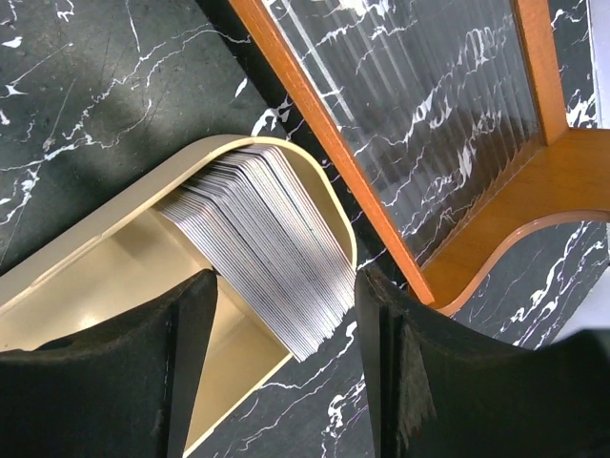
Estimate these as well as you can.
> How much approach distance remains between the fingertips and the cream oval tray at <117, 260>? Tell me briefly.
Looks like 1.6 cm.
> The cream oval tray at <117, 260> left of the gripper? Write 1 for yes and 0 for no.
1
